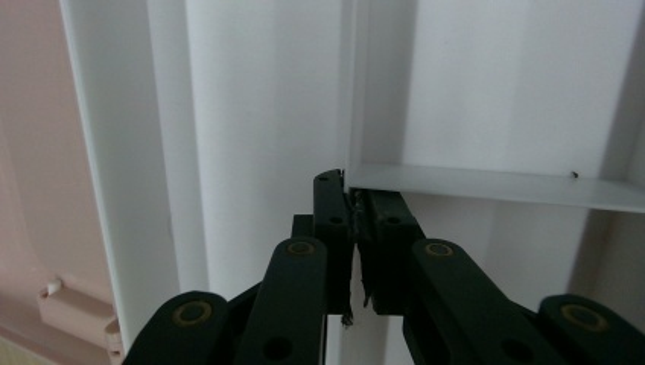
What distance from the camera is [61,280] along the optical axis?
0.609 feet

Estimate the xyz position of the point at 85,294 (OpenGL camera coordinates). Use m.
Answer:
(-0.131, -0.063, -0.183)

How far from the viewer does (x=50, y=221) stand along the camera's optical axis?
0.584ft

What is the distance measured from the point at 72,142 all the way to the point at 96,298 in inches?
3.43

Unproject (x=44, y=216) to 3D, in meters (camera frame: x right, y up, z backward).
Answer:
(-0.151, -0.019, -0.179)

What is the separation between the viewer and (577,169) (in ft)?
0.40

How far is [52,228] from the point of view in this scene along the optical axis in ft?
0.59

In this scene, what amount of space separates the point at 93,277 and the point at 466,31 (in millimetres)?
214

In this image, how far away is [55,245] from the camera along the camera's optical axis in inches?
7.13

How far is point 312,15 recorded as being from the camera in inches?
4.36

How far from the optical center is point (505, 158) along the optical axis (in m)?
0.12

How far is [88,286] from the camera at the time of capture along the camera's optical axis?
180mm

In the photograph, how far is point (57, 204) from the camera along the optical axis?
174 millimetres

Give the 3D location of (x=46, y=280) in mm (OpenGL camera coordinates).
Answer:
(-158, -57, -188)

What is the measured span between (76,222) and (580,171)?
0.23m
